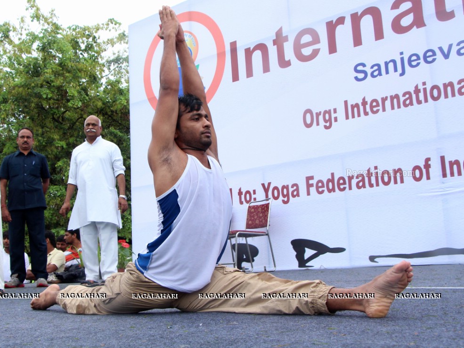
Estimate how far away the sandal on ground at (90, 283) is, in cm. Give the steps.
Endpoints: (80, 283), (103, 284)
True size ≈ 22.5 cm
Size in the image = √((103 − 80)² + (284 − 283)²) = 23 px
Focal length ≈ 510 px
Depth = focal length × true size ÷ size in the image = 510 × 22.5 ÷ 23 = 498.9 cm
